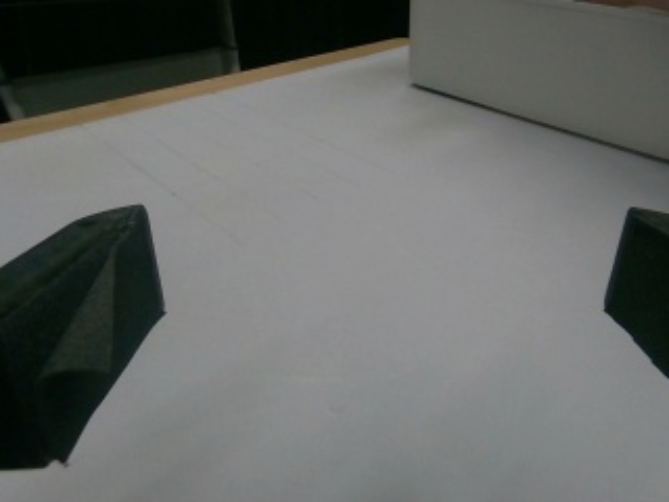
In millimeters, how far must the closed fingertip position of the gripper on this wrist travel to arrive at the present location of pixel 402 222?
157

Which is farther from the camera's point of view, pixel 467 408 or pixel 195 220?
pixel 195 220

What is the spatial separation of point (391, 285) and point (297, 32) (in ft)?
6.361

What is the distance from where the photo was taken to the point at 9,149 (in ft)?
1.104

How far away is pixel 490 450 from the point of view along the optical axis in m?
0.149

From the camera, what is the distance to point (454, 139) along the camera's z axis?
1.168 feet

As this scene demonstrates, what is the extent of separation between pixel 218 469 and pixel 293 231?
13.5 cm

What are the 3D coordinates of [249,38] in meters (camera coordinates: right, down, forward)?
(-0.342, -0.866, 1.871)

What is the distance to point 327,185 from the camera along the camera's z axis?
0.296m

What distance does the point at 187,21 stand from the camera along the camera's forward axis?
173.0cm

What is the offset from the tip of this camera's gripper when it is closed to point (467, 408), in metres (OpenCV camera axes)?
(0.037, 0.062, 0.055)

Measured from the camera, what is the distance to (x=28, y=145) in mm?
343

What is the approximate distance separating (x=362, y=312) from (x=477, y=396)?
0.061 meters

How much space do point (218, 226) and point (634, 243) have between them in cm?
21.3

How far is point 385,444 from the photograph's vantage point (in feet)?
0.500

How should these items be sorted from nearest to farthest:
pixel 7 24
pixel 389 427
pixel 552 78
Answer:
pixel 389 427 < pixel 552 78 < pixel 7 24

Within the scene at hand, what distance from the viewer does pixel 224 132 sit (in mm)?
363

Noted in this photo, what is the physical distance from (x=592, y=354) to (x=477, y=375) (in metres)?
0.052

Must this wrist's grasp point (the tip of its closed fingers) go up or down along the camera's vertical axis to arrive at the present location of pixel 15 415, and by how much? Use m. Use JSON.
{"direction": "down", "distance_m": 0.024}

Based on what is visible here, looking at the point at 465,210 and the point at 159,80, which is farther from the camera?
the point at 159,80

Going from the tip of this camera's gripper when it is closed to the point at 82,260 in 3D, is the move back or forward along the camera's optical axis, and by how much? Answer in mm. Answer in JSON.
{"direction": "back", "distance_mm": 40}

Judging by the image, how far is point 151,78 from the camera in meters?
1.720

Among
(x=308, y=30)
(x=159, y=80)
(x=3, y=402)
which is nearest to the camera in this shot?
(x=3, y=402)

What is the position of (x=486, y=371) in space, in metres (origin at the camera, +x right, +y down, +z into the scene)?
(0.060, 0.048, 0.176)

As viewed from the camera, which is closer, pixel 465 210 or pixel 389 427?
pixel 389 427

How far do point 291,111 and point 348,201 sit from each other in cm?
15.8

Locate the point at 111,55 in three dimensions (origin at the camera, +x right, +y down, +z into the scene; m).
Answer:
(-0.766, -0.676, 1.610)
